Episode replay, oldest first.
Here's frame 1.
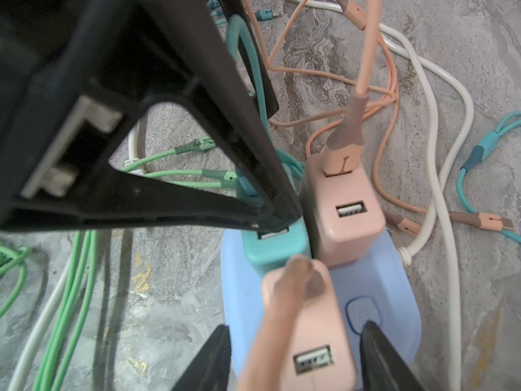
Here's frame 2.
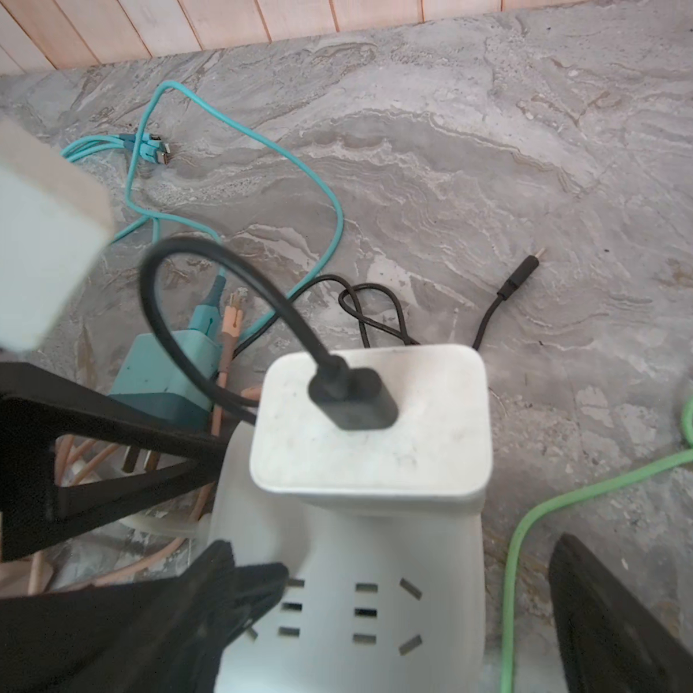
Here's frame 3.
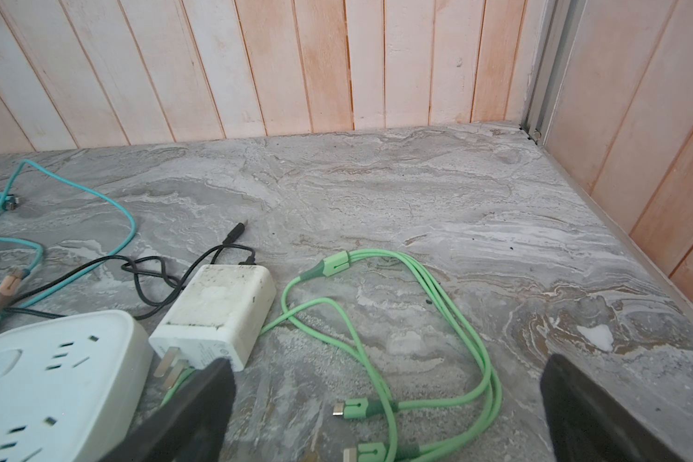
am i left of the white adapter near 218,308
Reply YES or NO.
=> NO.
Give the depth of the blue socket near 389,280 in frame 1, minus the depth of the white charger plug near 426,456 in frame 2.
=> 5.1 cm.
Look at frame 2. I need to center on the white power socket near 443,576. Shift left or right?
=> Right.
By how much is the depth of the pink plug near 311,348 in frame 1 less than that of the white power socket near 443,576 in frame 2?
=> 3.7 cm.
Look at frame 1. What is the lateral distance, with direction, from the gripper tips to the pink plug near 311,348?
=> Right: 0.8 cm.
